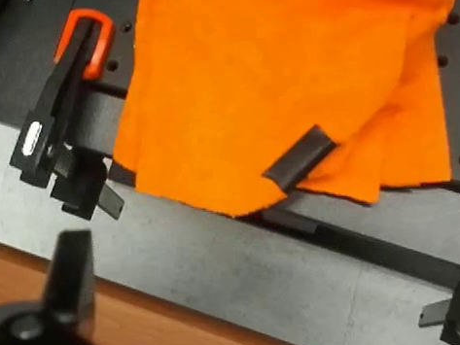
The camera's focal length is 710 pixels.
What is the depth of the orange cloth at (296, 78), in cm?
38.8
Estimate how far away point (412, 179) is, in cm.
38.0
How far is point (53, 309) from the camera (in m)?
0.12
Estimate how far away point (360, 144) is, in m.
0.38
